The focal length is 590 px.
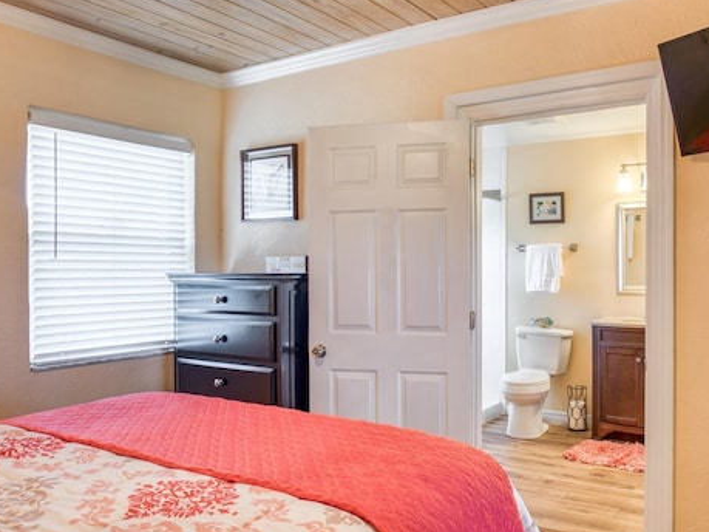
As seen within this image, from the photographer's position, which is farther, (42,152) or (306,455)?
(42,152)

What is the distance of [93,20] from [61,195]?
84 cm

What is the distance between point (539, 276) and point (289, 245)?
89.2 inches

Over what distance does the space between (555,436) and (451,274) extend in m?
2.32

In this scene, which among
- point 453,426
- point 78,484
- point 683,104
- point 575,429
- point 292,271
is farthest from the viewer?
point 575,429

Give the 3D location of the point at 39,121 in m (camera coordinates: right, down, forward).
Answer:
(-1.47, -0.67, 2.92)

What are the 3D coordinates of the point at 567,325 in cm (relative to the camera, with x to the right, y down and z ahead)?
(176, 49, 473)

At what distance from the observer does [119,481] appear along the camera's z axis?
136 cm

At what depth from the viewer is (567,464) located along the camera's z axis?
3702mm

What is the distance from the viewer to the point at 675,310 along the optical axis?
2264 millimetres

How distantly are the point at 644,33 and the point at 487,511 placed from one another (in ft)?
6.56

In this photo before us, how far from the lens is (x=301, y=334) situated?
9.85ft

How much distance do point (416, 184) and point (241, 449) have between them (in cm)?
165

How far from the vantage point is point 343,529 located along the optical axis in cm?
108

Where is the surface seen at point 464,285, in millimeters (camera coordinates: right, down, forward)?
(512, 90, 2717)

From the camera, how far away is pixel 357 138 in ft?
9.73

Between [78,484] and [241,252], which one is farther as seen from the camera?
[241,252]

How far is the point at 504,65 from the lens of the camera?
2.71 m

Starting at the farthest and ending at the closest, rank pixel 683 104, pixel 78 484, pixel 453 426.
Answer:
pixel 453 426 > pixel 683 104 > pixel 78 484

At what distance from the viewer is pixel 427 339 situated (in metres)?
2.78

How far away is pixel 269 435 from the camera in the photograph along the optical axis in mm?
1701

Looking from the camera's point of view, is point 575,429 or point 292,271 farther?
point 575,429

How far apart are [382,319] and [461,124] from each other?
0.99 metres
